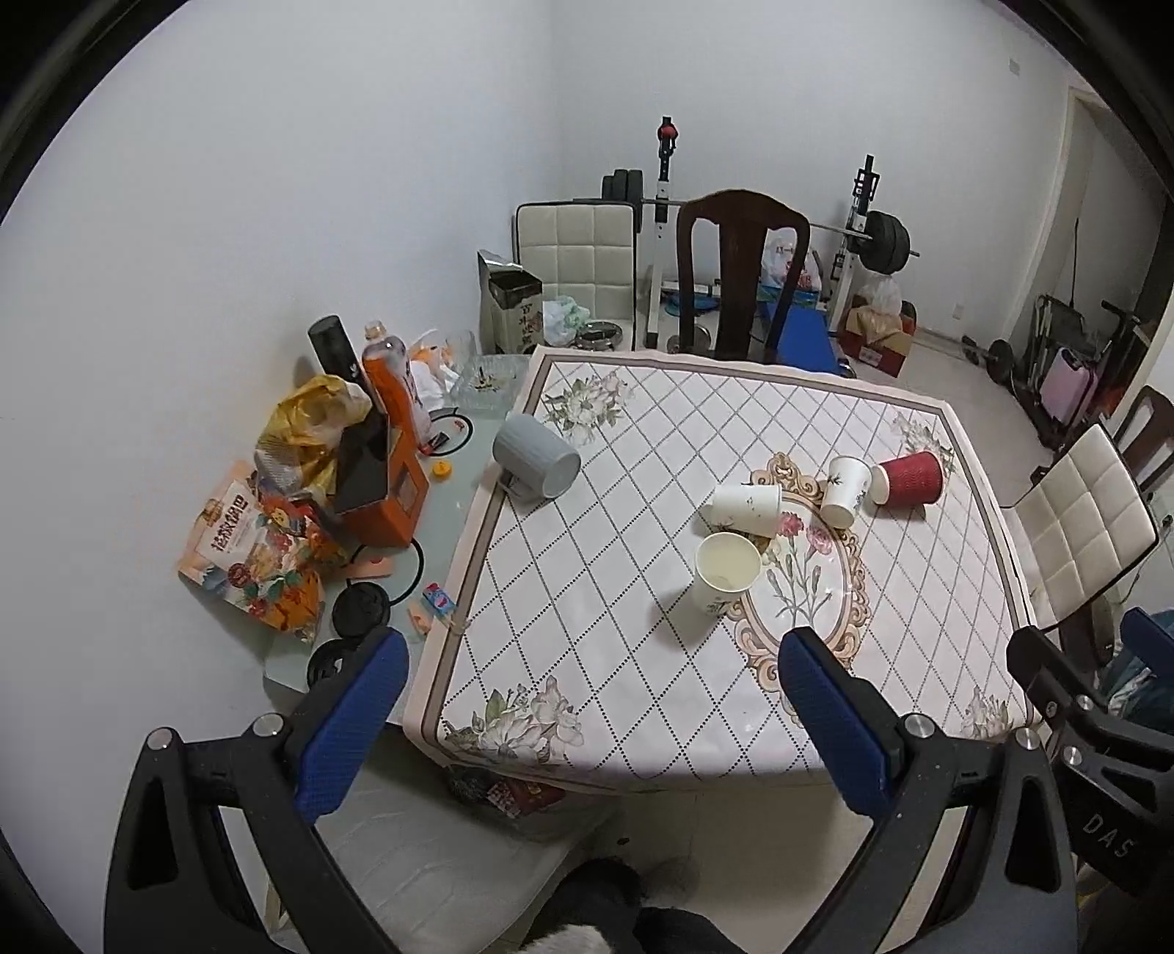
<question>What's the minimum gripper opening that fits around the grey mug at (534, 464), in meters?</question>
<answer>0.123 m</answer>
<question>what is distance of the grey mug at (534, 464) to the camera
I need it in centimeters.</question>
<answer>58.4 cm</answer>
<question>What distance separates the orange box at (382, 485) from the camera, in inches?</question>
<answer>19.5 in</answer>
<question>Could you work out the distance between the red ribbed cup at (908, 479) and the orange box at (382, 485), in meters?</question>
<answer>0.725 m</answer>
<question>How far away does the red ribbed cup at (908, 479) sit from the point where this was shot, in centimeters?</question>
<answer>55.1 cm</answer>
